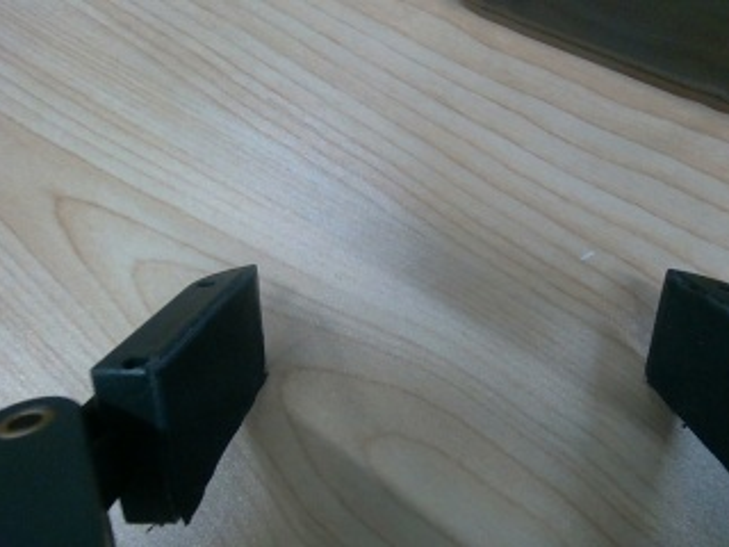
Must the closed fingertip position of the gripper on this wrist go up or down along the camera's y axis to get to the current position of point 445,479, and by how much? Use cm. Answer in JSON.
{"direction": "down", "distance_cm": 3.2}

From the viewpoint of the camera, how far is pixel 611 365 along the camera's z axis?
0.320 ft

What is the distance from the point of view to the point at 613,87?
5.27 inches

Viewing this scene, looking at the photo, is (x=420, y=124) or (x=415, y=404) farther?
(x=420, y=124)

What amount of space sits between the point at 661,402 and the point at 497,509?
3.9 centimetres

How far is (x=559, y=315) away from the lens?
0.104 meters

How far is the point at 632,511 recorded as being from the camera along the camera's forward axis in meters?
0.085

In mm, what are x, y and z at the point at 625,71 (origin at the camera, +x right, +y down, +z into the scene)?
(75, -58, 136)

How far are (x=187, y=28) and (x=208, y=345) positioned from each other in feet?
0.408

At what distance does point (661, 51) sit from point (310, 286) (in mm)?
121

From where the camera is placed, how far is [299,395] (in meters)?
0.101

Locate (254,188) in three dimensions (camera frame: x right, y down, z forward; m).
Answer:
(-0.027, -0.021, 0.126)

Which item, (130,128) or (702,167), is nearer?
(702,167)

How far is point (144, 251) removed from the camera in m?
0.120

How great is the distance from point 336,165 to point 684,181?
0.088 meters

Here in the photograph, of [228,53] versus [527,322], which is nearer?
[527,322]

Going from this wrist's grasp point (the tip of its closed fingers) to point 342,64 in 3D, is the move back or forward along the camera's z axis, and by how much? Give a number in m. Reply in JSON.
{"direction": "forward", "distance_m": 0.034}

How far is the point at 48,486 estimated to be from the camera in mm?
52

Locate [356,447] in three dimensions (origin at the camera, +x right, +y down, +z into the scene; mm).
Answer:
(-1, 33, 95)

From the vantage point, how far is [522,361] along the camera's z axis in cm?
10.0

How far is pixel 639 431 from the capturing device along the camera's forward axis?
0.299 feet

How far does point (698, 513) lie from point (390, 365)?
0.062 m

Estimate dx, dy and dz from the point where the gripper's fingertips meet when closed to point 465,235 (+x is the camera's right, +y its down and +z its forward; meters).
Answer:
(0.005, -0.015, 0.004)

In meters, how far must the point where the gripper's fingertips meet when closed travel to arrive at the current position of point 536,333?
0.021

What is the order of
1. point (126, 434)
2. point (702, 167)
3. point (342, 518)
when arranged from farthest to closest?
1. point (702, 167)
2. point (342, 518)
3. point (126, 434)

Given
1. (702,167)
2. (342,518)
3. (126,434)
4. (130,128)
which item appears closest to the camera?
(126,434)
